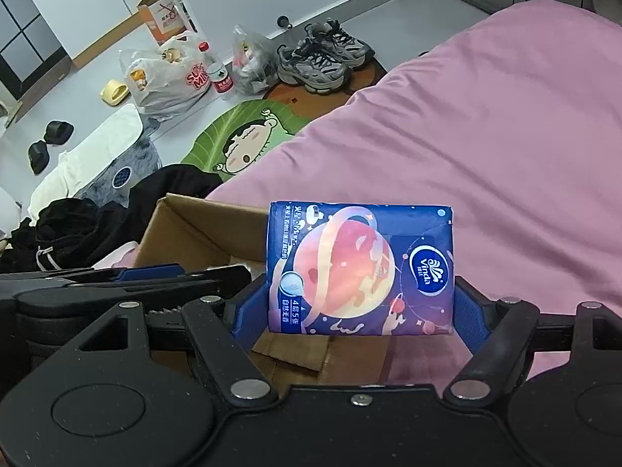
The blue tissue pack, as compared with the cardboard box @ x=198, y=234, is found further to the right in the image.
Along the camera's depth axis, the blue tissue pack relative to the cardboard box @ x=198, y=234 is closer.
